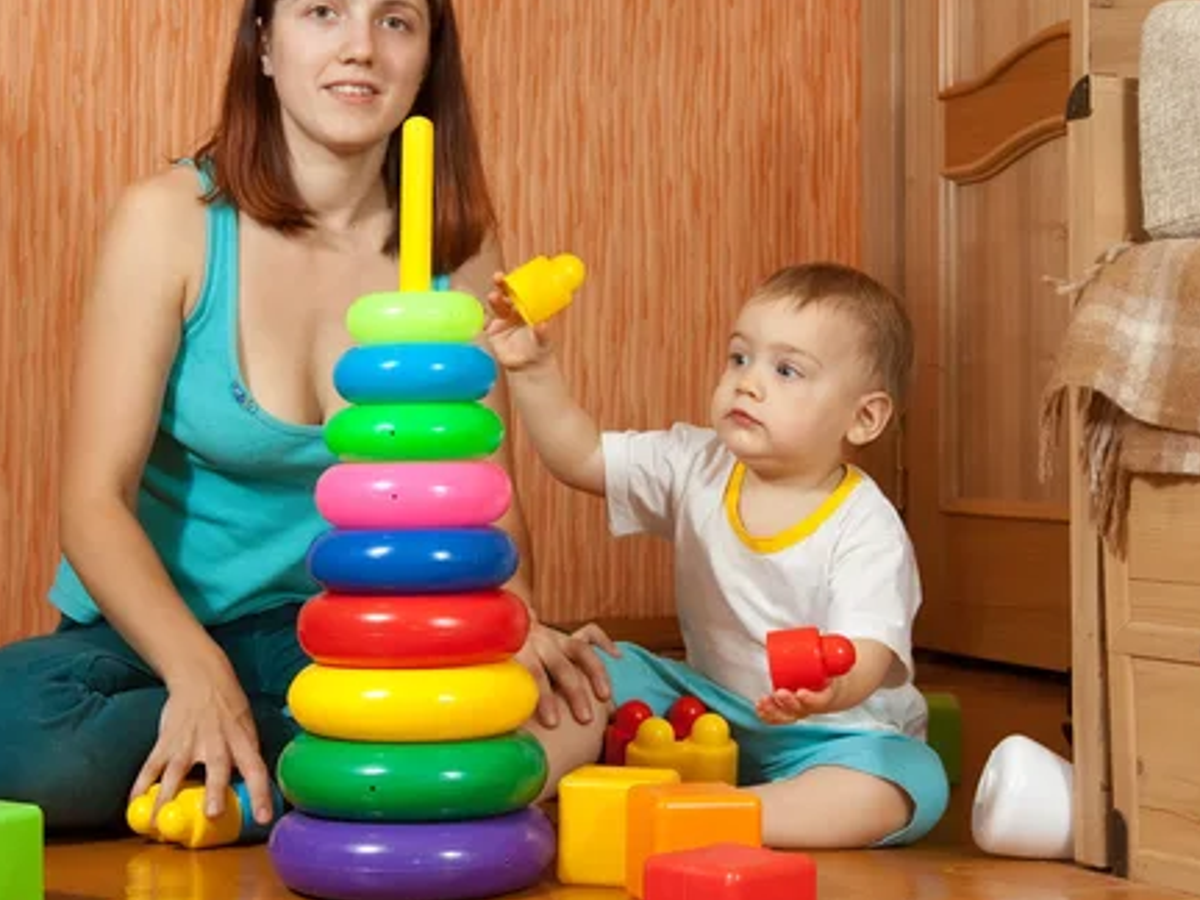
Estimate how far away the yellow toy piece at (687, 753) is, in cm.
165.5
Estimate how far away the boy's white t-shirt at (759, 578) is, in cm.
177.1
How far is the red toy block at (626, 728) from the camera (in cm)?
173.4
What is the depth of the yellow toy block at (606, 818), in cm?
144.7
